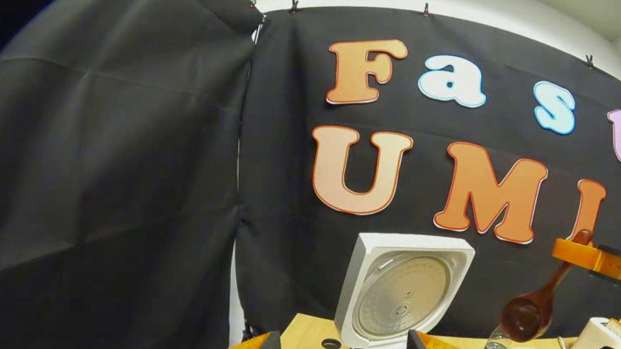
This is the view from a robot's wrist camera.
Q1. camera to the small bottle at pixel <495, 348> distance pls
A: 384 mm
B: 254 mm
A1. A

Q2. Camera-to-surface at <281, 315> range?
A: 1493 mm
B: 944 mm
C: 597 mm
A2. B

Q3. Tell me the distance between the camera and the surface at <227, 289>.
A: 294 mm
B: 516 mm
C: 1584 mm
D: 904 mm
A3. D

Q4. Camera-wise, the surface at <269, 324> or the surface at <208, 52>, which is closer?
A: the surface at <269, 324>
B: the surface at <208, 52>
A4. B

Q5. So which is further, the surface at <168, 323> or the surface at <268, 190>?
A: the surface at <168, 323>
B: the surface at <268, 190>
A5. B

Q6. Tell me how far into the scene the surface at <537, 267> sits, measured from the camera.
A: 618 mm
B: 1204 mm
A6. A

Q7. Could you tell me how far apart the small bottle at pixel <495, 348> and the surface at <268, 190> really are?
A: 877 mm
B: 486 mm
A7. A

